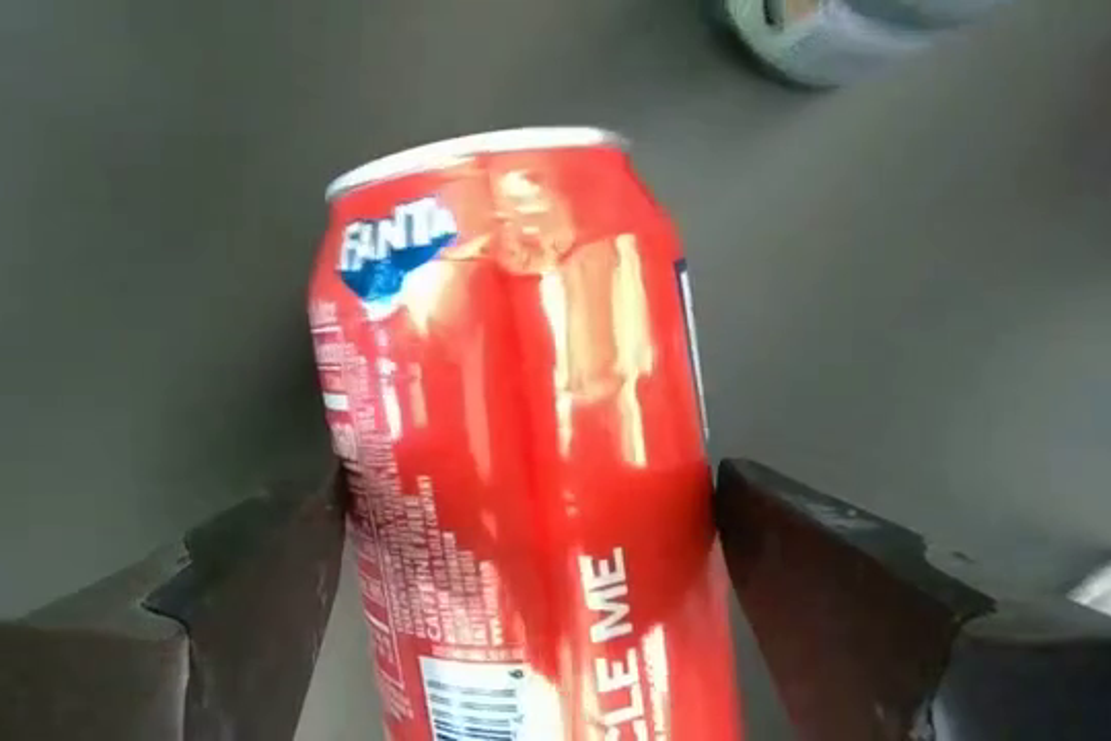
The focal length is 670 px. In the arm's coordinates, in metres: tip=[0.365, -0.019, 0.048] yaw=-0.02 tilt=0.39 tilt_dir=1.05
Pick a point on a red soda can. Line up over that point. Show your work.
Red soda can: pixel (507, 412)
Spot straight below the gripper: (532, 488)
Offset right in the image ~ -0.010 m
Offset up in the image ~ 0.014 m
Image right, in the arm's axes = (cos(yaw), sin(yaw)) = (cos(-0.02), sin(-0.02)) = (1.000, -0.020)
Image up, in the arm's axes = (-sin(yaw), cos(yaw)) = (0.020, 1.000)
Move = offset right * image right + offset up * image up = -0.010 * (1.000, -0.020) + 0.014 * (0.020, 1.000) = (-0.010, 0.014) m
Goal = tip + move = (0.365, -0.019) + (-0.010, 0.014) = (0.355, -0.005) m
Distance to move = sqrt((-0.010)**2 + 0.014**2) = 0.017 m
Already lined up (within 0.02 m)? 0.017 < 0.02, so yes
